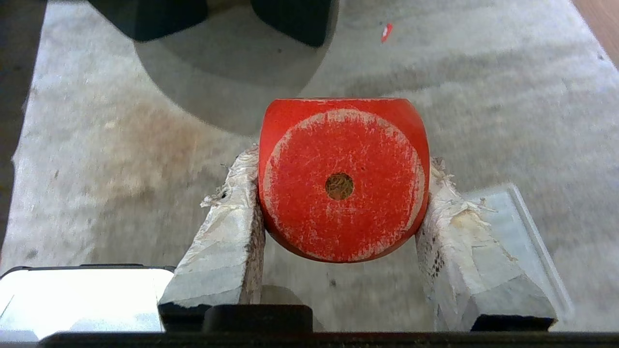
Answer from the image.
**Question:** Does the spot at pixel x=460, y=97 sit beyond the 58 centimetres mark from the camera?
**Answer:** Yes.

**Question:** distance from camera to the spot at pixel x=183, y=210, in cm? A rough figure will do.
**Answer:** About 70 centimetres.

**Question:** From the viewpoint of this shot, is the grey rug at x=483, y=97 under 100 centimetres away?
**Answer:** Yes.

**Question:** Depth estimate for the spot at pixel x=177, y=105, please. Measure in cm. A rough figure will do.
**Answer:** It's 80 centimetres away.

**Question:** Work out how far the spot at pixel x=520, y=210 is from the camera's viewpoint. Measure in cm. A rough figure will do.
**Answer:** That's 65 centimetres.

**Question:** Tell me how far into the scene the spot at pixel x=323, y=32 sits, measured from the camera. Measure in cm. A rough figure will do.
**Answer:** The spot at pixel x=323, y=32 sits about 77 centimetres away.

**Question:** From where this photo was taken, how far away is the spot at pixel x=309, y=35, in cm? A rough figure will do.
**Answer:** Estimated at 80 centimetres.

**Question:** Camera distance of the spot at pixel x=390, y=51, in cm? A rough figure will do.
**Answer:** Roughly 82 centimetres from the viewpoint.

